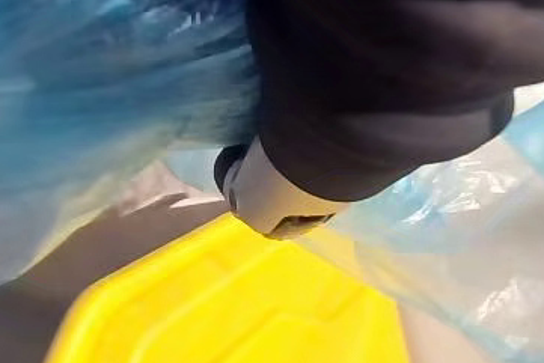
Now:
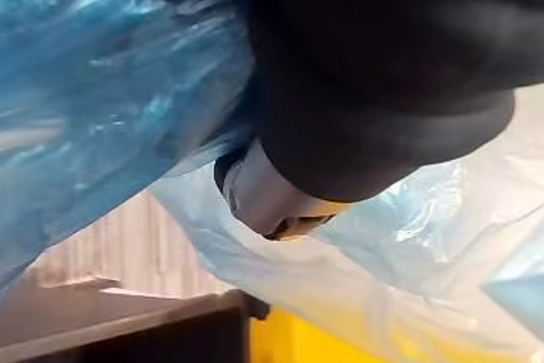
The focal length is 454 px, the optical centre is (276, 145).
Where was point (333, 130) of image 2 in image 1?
on the gripper
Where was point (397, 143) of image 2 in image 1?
on the gripper
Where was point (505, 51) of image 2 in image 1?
on the gripper
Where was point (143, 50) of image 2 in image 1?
moved
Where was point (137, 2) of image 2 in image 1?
moved
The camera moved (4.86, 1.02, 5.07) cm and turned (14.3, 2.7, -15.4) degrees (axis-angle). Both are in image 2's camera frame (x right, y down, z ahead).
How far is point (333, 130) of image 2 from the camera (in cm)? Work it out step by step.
In image 1: it moves with the camera, so can't triangulate
Estimated depth ~ 7.6 cm
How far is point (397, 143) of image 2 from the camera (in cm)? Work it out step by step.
In image 1: it moves with the camera, so can't triangulate
Estimated depth ~ 7.6 cm
